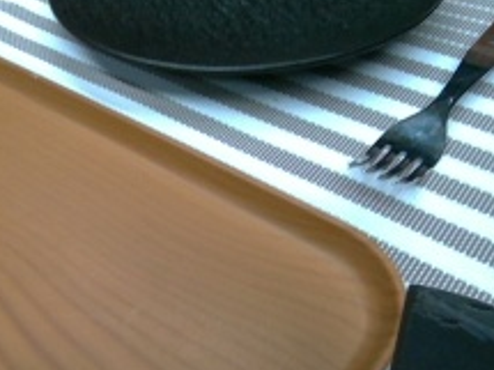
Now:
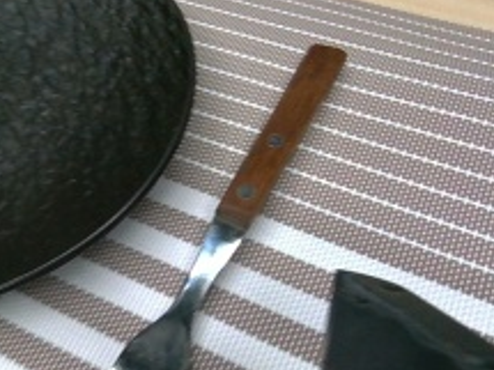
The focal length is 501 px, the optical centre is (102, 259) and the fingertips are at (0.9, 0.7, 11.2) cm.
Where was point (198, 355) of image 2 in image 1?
[449, 141]
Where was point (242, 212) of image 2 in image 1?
[490, 53]
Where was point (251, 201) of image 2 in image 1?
out of view
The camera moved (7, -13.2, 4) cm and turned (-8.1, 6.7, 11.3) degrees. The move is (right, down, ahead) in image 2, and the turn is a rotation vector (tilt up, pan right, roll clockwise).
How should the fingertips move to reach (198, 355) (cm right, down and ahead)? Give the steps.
In image 1: (449, 141)
Lens distortion: small
Corrected for the turn = (449, 141) rotated by (8.1, -6.7, -11.3) degrees = (349, 14)
Disparity in y = 14 − 355 = -341 px
Pixels from centre = 14 − 259 = -245 px
Depth = (focal length × move down − pixels from centre × move ahead) ÷ disparity = (501 × (-13.2) − (-245) × 4) ÷ (-341) = (-6613.2 − (-980)) ÷ (-341) = -5633.2 ÷ (-341) = 16.5 cm
Right of the camera = (x − centre x) × depth ÷ focal length = (198 − 102) × 16.5 ÷ 501 = 3.2 cm
Down from the camera = (y − centre y) × depth ÷ focal length = (355 − 259) × 16.5 ÷ 501 = 3.2 cm
From the fingertips = (right, down, depth) − fingertips = (3.2, 3.2, 16.5) − (0.9, 0.7, 11.2) = (2.3, 2.5, 5.3) cm
Between the fingers? no
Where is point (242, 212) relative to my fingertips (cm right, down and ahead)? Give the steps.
In image 1: (490, 53)
Lens distortion: small
Corrected for the turn = (490, 53) rotated by (8.1, -6.7, -11.3) degrees = (377, -84)
Disparity in y = -84 − 212 = -296 px
Pixels from centre = -84 − 259 = -343 px
Depth = (focal length × move down − pixels from centre × move ahead) ÷ disparity = (501 × (-13.2) − (-343) × 4) ÷ (-296) = (-6613.2 − (-1372)) ÷ (-296) = -5241.2 ÷ (-296) = 17.7 cm
Right of the camera = (x − centre x) × depth ÷ focal length = (242 − 102) × 17.7 ÷ 501 = 4.9 cm
Down from the camera = (y − centre y) × depth ÷ focal length = (212 − 259) × 17.7 ÷ 501 = -1.7 cm
From the fingertips = (right, down, depth) − fingertips = (4.9, -1.7, 17.7) − (0.9, 0.7, 11.2) = (4.0, -2.4, 6.5) cm
Between the fingers? no
